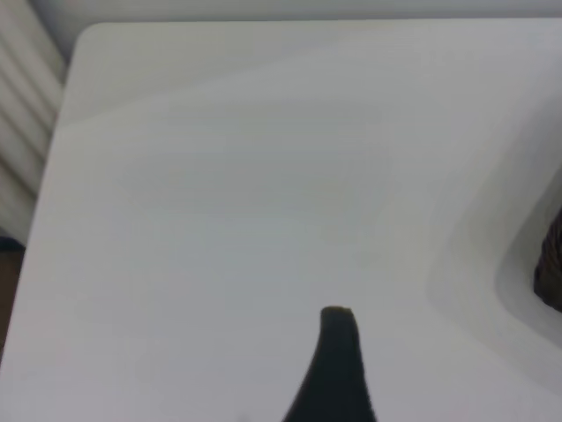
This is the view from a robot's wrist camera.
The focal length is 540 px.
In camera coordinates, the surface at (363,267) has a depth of 0.53 metres.
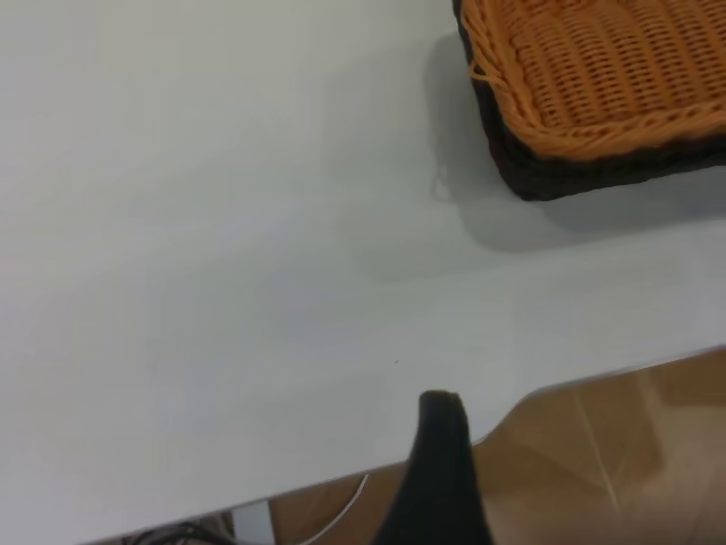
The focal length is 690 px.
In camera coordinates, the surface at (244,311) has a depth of 0.49 metres.
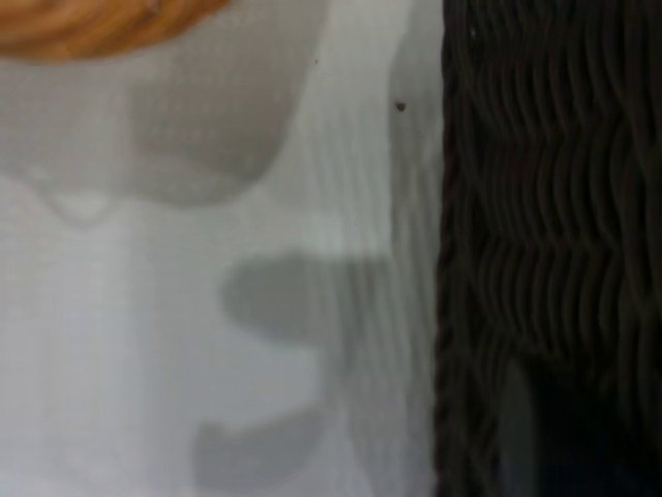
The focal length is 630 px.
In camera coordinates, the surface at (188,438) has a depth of 0.24 metres.
